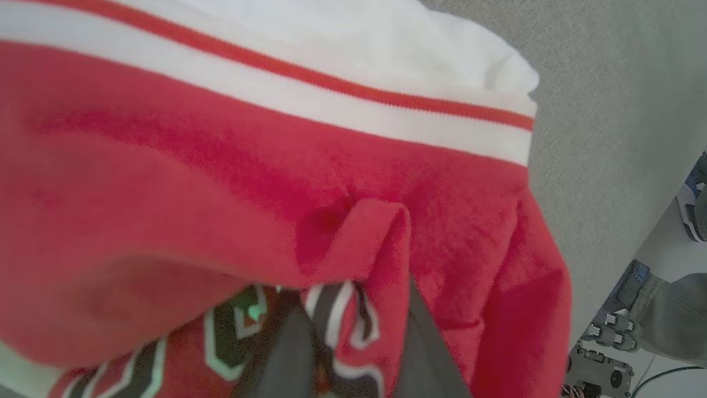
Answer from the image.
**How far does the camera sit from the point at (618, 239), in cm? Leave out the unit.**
21.6

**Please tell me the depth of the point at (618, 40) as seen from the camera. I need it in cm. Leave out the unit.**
21.3

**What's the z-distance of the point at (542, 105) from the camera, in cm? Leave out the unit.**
18.6

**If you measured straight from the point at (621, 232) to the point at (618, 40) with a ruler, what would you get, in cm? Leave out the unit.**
12.2

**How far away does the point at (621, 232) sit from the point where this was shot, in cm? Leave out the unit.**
21.7

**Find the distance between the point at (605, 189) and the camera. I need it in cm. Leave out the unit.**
20.8

